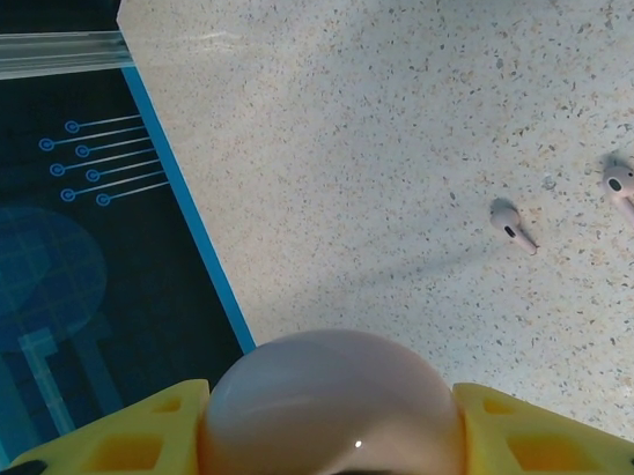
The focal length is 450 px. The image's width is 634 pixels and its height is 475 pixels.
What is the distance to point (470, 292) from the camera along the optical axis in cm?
31.0

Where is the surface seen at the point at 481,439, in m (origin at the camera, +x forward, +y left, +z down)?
(0.069, -0.026, 0.031)

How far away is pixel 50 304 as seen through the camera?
0.571 m

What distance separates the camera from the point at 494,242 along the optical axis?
283 millimetres

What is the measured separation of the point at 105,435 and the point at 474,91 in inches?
10.11

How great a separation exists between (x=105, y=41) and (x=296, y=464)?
0.734 meters

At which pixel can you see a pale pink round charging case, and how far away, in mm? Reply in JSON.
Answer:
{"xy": [330, 407], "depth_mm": 71}

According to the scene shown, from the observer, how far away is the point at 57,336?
1.859ft

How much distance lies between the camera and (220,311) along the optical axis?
2.245ft

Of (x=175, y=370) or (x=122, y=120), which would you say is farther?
(x=122, y=120)

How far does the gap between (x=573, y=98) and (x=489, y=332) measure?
160 mm

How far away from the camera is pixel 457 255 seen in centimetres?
30.9

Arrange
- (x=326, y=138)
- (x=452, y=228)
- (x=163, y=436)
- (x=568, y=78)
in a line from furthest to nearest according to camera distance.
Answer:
(x=326, y=138) → (x=452, y=228) → (x=568, y=78) → (x=163, y=436)

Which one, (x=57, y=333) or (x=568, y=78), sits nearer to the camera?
(x=568, y=78)

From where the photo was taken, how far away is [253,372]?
0.077 meters

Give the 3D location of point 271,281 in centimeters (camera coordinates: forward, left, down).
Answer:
(52.3, 5.2, 5.1)

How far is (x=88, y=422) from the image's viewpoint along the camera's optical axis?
0.561 m

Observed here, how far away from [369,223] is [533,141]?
14.9cm
